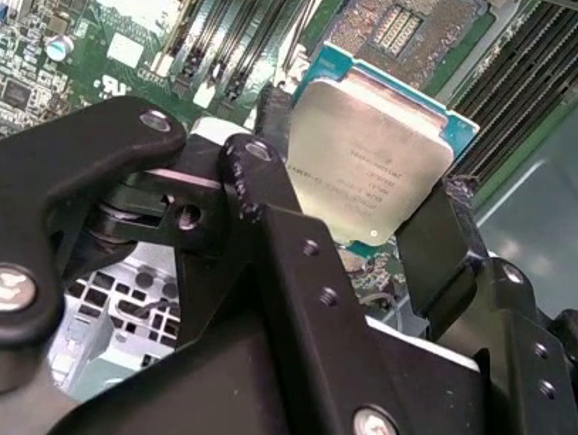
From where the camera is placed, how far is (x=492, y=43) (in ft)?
0.760

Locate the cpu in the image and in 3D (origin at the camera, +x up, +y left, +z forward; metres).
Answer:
[369,158], at (0.015, -0.021, 0.143)

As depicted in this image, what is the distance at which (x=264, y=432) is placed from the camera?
6.5 centimetres

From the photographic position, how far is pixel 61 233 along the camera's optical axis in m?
0.087

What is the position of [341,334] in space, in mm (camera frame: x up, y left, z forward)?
(-15, -7, 73)

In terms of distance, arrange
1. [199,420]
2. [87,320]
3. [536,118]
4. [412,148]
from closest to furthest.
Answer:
[199,420]
[412,148]
[536,118]
[87,320]

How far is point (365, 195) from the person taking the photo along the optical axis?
0.150 metres

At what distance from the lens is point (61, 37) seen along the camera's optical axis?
240mm

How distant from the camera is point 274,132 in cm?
12.4

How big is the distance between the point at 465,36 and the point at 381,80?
0.116 meters

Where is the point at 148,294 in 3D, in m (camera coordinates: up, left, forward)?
(-0.045, 0.082, 0.338)

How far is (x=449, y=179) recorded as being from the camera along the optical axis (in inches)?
5.81

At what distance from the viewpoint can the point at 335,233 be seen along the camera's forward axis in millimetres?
158

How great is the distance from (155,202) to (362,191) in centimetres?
6.4

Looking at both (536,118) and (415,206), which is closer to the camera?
(415,206)

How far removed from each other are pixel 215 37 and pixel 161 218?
151 millimetres

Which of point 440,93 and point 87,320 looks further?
point 87,320

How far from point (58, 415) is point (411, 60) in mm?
209
